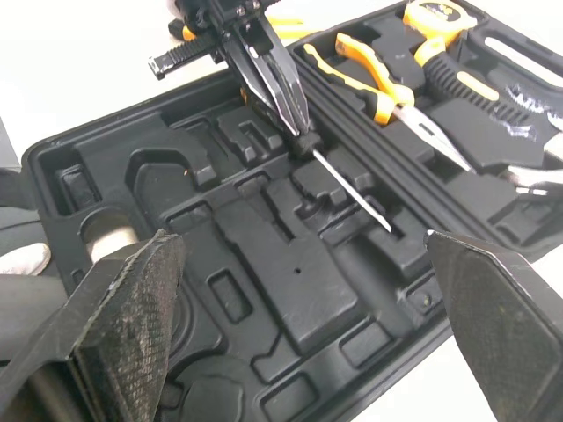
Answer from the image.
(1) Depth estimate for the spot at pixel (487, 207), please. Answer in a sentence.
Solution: The camera sees the spot at pixel (487, 207) at a depth of 20.2 cm.
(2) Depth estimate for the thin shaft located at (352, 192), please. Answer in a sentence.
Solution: The camera sees the thin shaft located at (352, 192) at a depth of 21.1 cm.
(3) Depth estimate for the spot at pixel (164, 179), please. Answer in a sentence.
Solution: The camera sees the spot at pixel (164, 179) at a depth of 22.6 cm.
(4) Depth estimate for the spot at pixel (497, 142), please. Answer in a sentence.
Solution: The camera sees the spot at pixel (497, 142) at a depth of 22.9 cm.
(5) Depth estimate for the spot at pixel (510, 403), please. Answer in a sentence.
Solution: The camera sees the spot at pixel (510, 403) at a depth of 6.5 cm.
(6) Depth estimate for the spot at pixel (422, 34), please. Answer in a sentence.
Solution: The camera sees the spot at pixel (422, 34) at a depth of 29.4 cm.
